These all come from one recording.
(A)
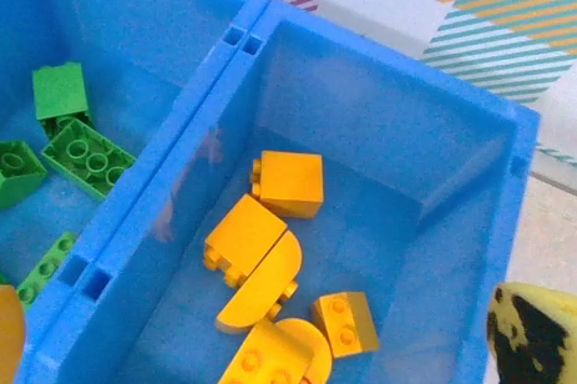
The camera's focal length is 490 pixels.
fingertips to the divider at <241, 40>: left: 0.01 metres, up: 0.00 metres and forward: 0.18 metres
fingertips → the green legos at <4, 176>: 0.25 metres
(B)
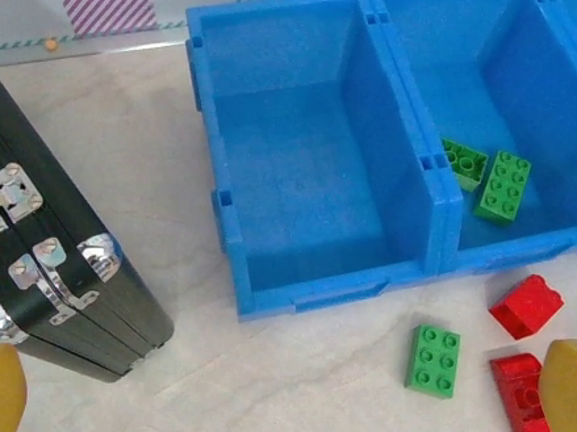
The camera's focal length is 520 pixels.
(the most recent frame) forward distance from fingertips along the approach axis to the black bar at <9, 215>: 0.12 metres
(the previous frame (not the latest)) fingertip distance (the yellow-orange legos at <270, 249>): 0.20 metres
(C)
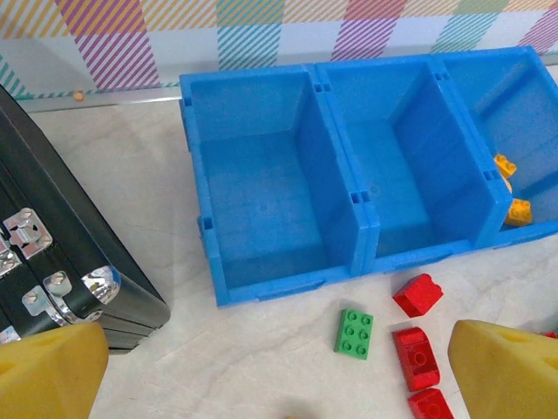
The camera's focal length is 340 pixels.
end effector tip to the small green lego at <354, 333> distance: 0.31 metres
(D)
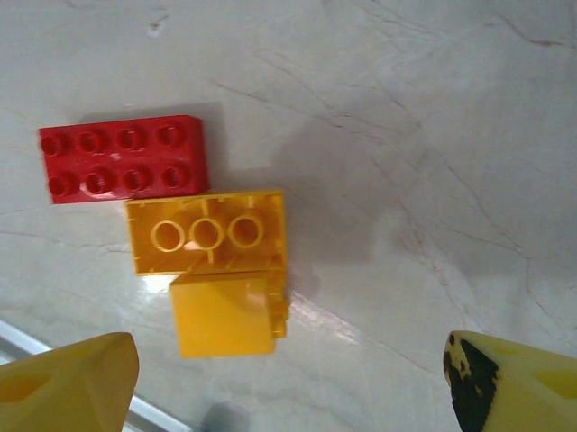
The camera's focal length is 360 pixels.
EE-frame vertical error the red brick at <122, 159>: up: 0.03 metres
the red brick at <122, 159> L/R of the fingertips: left
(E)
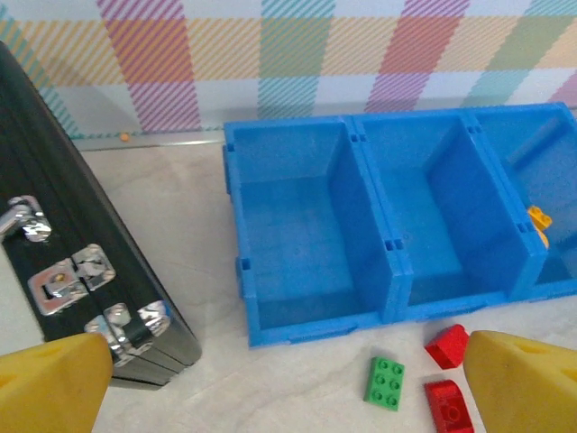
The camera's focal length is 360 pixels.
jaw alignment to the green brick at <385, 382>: right: 0.11 metres and down: 0.25 metres
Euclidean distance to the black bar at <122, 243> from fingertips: 0.17 metres
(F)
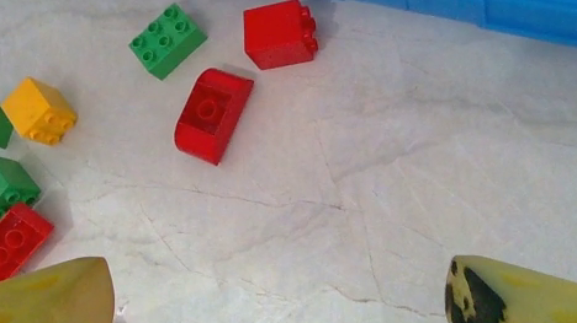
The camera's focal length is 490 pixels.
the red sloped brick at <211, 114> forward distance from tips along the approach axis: 0.21 metres
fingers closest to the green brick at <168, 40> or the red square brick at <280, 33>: the red square brick
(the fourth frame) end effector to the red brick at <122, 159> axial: 0.07 metres
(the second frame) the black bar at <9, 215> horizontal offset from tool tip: left: 0.11 metres
